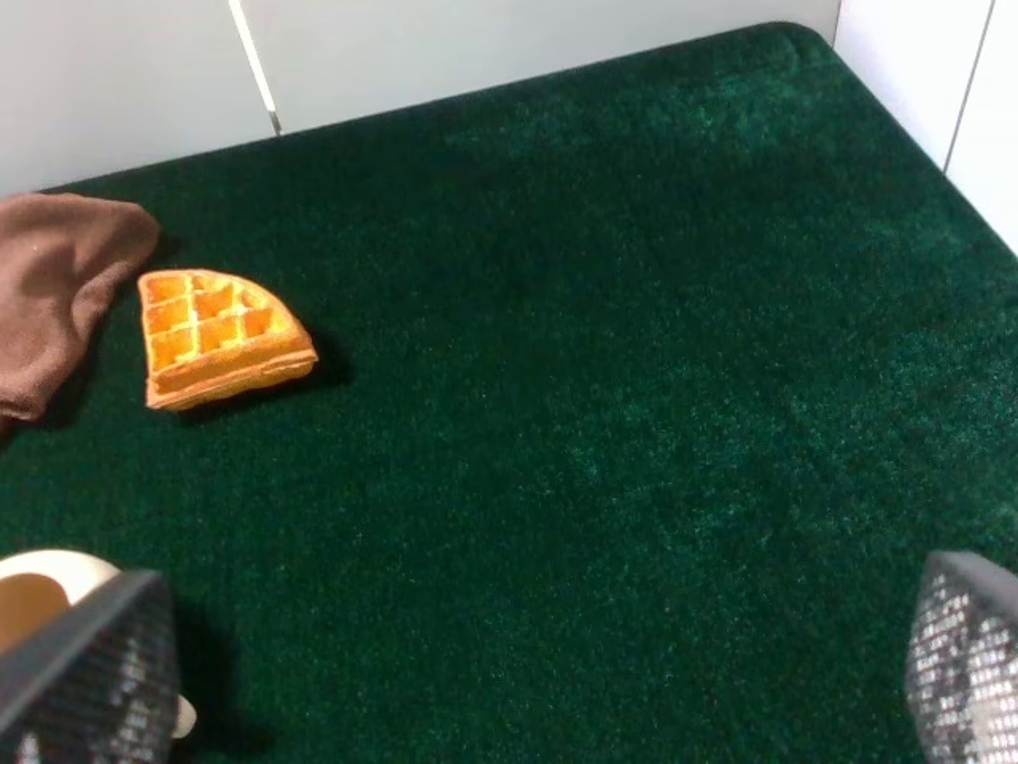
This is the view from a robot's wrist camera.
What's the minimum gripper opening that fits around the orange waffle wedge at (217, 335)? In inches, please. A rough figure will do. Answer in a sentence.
The orange waffle wedge at (217, 335) measures 3 inches across.
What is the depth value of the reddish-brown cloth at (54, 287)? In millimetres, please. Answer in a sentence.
Relative to the camera, the reddish-brown cloth at (54, 287) sits at a depth of 543 millimetres.
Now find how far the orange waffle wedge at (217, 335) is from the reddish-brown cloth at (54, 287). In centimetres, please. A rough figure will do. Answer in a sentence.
Measured point to point, the reddish-brown cloth at (54, 287) and the orange waffle wedge at (217, 335) are 12 centimetres apart.
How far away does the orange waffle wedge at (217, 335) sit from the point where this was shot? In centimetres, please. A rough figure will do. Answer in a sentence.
The orange waffle wedge at (217, 335) sits 49 centimetres from the camera.
